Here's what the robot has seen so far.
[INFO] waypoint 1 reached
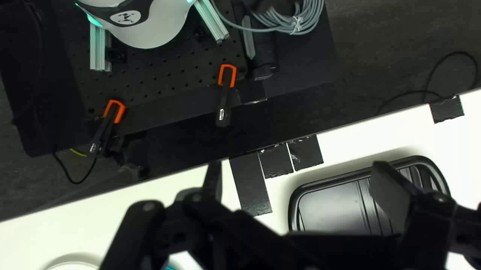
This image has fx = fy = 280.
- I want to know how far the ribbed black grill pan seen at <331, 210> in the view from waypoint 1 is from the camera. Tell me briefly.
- I'd say 45.4 centimetres.
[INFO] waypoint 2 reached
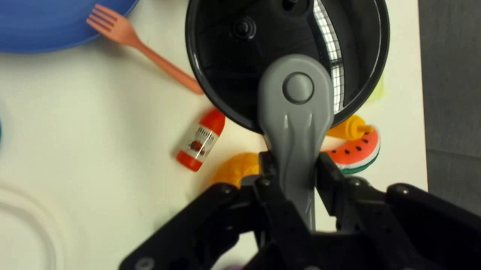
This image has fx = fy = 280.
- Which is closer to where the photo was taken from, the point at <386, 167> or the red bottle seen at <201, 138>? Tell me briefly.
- I'd say the red bottle seen at <201, 138>.
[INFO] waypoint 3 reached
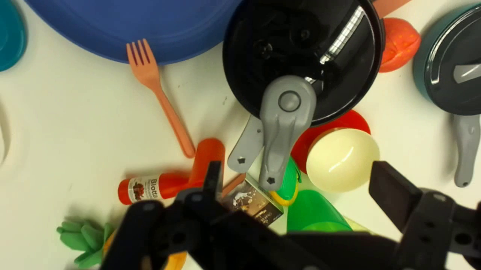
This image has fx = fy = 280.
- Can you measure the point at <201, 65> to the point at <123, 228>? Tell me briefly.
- Around 23.6 centimetres.
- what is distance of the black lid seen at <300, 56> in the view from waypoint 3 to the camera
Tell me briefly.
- The depth is 21.4 centimetres.
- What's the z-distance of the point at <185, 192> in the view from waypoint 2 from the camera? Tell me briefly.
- 36.5 centimetres from the camera.
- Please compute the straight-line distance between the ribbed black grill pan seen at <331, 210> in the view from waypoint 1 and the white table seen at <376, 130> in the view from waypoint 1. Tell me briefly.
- It's about 15.0 centimetres.
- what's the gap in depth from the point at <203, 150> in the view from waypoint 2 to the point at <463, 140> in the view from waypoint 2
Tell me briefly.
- Just about 71.6 centimetres.
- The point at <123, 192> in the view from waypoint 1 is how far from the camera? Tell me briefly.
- 47.4 centimetres, roughly.
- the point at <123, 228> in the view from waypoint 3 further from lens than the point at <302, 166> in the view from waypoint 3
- no
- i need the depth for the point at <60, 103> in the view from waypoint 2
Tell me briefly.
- The point at <60, 103> in the view from waypoint 2 sits about 29.2 centimetres away.
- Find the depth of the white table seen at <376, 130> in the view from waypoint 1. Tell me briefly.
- Its depth is about 45.5 centimetres.
